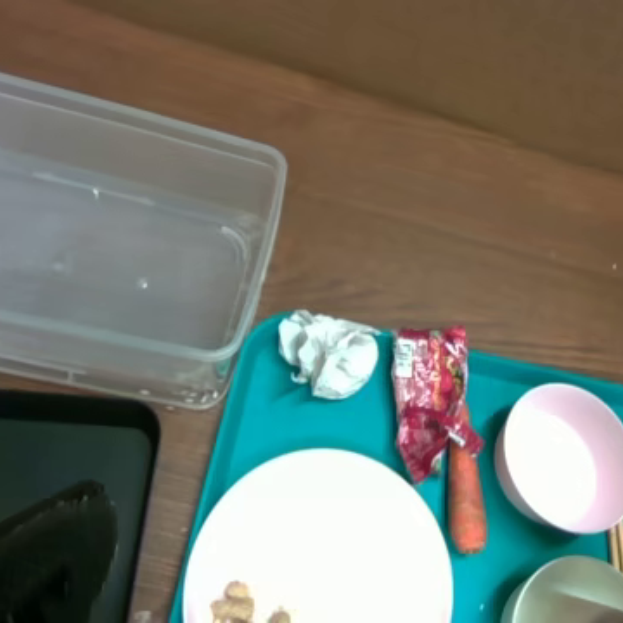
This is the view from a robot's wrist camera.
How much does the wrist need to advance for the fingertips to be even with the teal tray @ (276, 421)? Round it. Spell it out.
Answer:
Twenty-nine centimetres
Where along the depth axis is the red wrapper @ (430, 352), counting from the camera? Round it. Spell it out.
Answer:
Forty-eight centimetres
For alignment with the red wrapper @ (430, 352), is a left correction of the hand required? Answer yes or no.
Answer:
No
